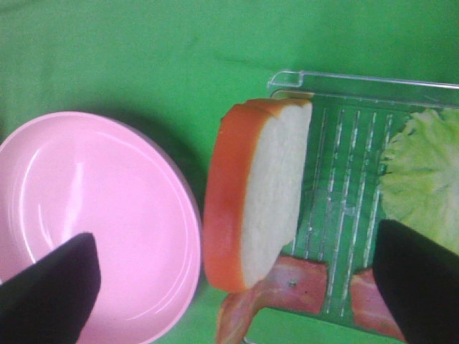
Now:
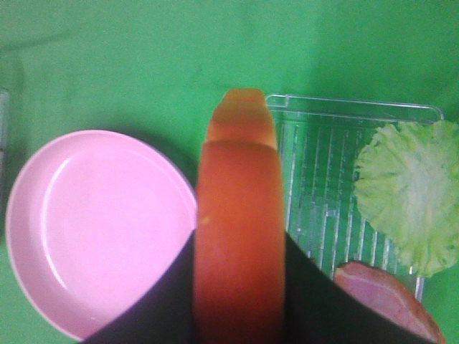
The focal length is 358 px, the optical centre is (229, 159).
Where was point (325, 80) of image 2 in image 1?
[348, 51]
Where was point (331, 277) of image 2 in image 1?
[346, 284]
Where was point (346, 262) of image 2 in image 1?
[364, 268]
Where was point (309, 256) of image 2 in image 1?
[321, 258]
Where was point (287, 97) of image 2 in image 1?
[301, 74]
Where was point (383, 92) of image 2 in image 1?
[420, 67]
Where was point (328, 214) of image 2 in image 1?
[346, 212]
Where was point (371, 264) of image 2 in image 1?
hidden
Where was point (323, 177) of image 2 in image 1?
[342, 169]
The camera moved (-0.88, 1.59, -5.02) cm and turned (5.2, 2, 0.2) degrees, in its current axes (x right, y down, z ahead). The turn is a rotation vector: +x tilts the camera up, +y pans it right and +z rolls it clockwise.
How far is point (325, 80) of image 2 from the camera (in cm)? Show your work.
Match in image 1: (348, 51)
Lens distortion: small
With the camera's turn undone = (348, 51) rotated by (-5.2, -2, -0.2) degrees = (331, 86)
Parallax in x = 331 − 325 = 6 px, too small to triangulate
Depth by eye ≈ 31.9 cm
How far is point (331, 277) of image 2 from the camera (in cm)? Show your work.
Match in image 1: (346, 284)
Lens distortion: small
With the camera's turn undone = (346, 284) rotated by (-5.2, -2, -0.2) degrees = (337, 320)
Parallax in y = 320 − 277 = 43 px
Pixels from centre = 320 − 159 = 161 px
Depth = (focal length × move down − pixels from centre × move ahead) / parallax = (358 × 1.59 − 161 × (-5.02)) / 43 = (569.22 − (-808.22)) / 43 = 1377.44 / 43 = 32.0 cm
